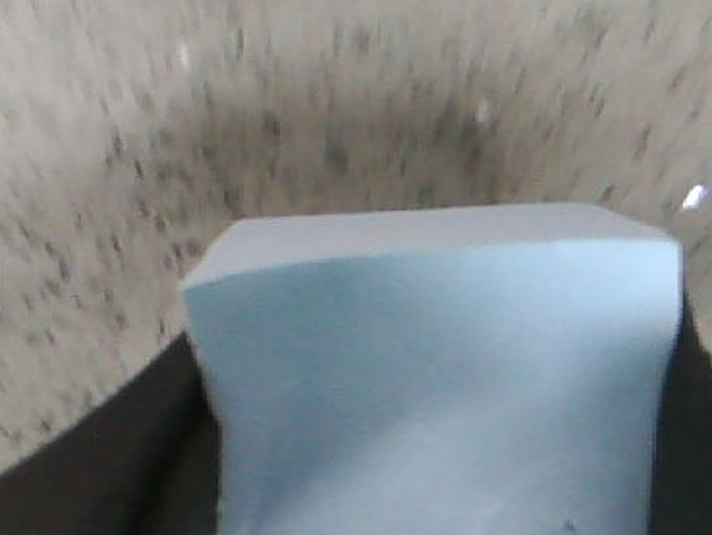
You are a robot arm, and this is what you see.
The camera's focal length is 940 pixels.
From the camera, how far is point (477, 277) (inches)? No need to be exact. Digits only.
4
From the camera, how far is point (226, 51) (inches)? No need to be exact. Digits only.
8
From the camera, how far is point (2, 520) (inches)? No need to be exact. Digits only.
3
